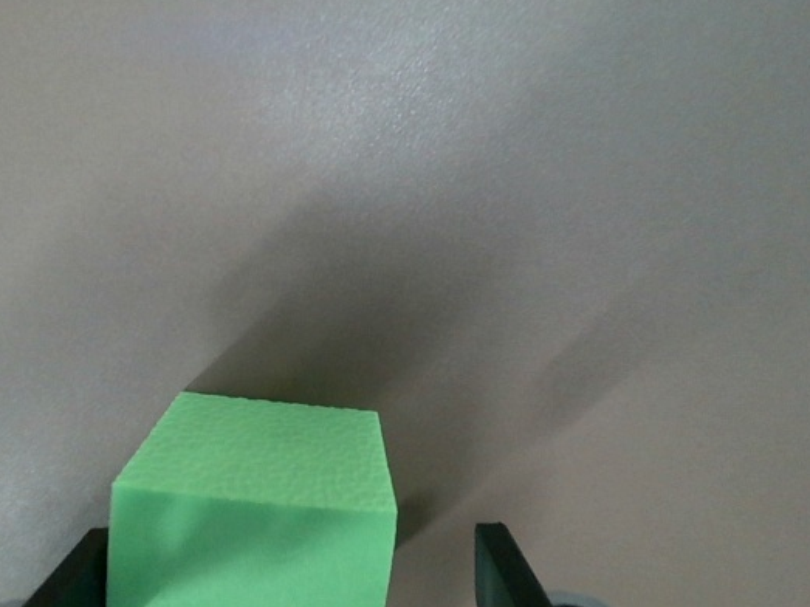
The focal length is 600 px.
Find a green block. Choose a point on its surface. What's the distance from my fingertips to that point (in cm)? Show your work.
Where the fingertips would meet: at (300, 533), depth ≈ 16.4 cm
Green block: at (251, 528), depth ≈ 12.7 cm
Ahead = object depth − fingertip depth = 12.7 − 16.4 = -3.7 cm
Right of the fingertips ≈ -0.8 cm
Down from the fingertips ≈ -1.4 cm
Total distance = √(ahead² + right² + down²) = √((-3.7)² + (-0.8)² + (-1.4)²) = 4.0 cm
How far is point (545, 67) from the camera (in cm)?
16.5
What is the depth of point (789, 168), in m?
0.170
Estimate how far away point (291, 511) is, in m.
0.126
